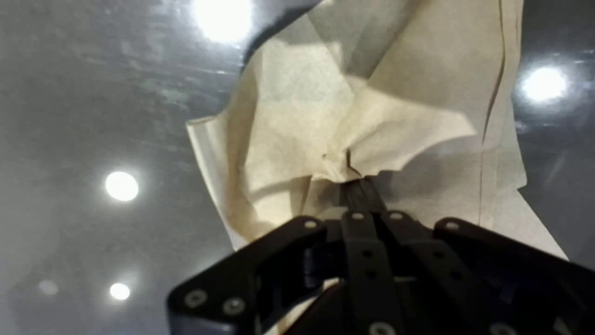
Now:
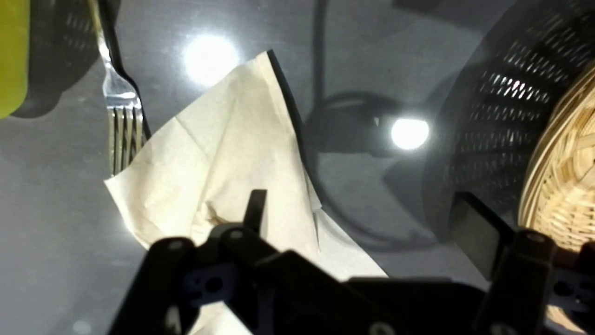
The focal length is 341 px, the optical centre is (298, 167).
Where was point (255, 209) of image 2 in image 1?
on the gripper
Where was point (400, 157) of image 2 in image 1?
out of view
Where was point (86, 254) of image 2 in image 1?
[24, 81]
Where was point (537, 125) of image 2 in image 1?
out of view
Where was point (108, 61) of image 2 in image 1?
out of view
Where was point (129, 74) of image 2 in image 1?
out of view
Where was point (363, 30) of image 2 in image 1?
out of view
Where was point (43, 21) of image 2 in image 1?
out of view
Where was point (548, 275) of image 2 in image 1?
on the gripper
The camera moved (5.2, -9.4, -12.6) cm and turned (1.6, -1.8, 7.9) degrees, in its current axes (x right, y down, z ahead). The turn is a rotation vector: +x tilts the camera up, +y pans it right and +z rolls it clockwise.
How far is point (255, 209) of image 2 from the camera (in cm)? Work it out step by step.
Same point in image 1: it moves with the camera, so can't triangulate
Depth by eye ~ 13.5 cm
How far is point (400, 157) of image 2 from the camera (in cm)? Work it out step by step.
Same point in image 1: out of view, so can't triangulate
Depth by eye ~ 25.2 cm
